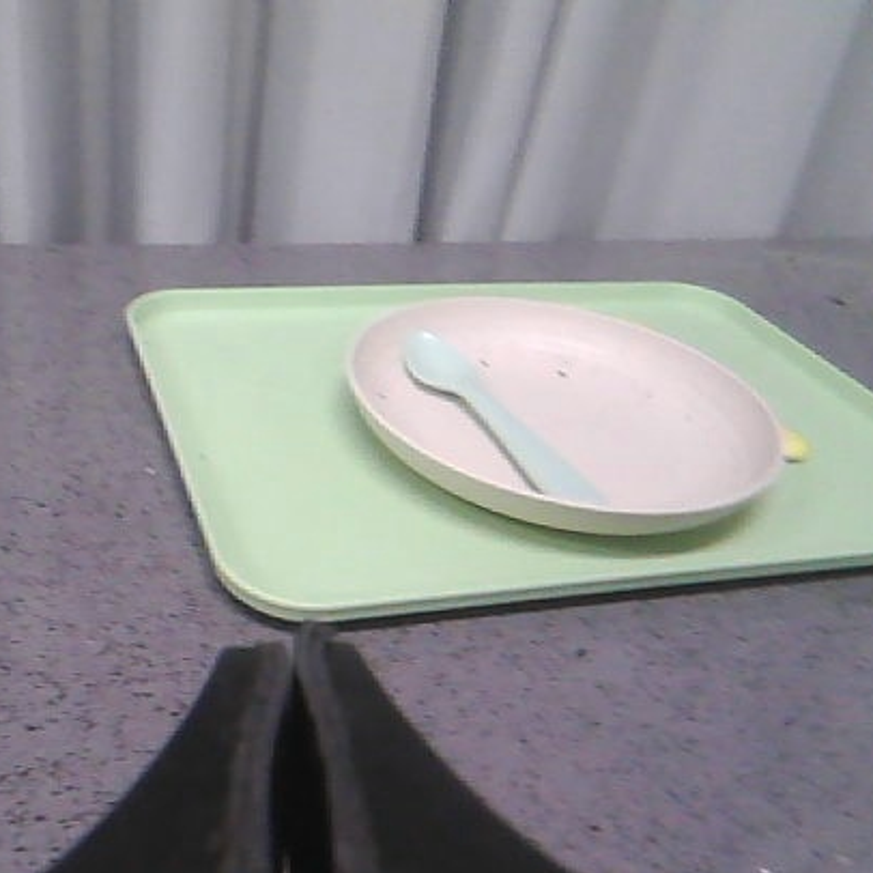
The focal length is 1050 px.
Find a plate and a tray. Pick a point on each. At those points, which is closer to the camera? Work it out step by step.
Plate: at (676, 439), depth ≈ 50.7 cm
Tray: at (321, 527), depth ≈ 42.7 cm
Comparison: 42.7 < 50.7
Closer to the camera: tray
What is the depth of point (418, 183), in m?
0.713
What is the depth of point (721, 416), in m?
0.511
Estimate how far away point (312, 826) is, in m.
0.095
